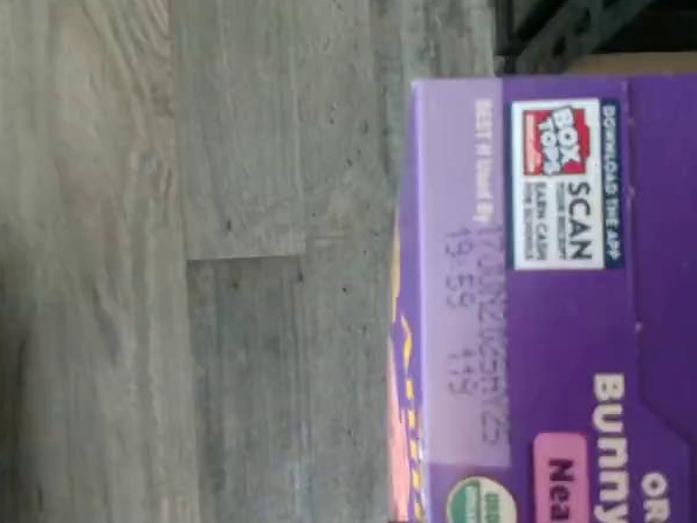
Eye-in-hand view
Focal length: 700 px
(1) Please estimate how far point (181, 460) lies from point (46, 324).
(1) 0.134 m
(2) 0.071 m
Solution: (1) 0.134 m
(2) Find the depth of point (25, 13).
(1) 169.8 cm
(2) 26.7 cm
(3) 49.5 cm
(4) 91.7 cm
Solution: (3) 49.5 cm
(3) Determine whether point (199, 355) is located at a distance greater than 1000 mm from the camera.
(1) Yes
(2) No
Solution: (2) No
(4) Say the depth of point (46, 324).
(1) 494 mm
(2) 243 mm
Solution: (1) 494 mm
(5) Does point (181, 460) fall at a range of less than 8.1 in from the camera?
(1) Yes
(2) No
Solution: (2) No
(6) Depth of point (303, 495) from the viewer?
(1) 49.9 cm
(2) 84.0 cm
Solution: (1) 49.9 cm
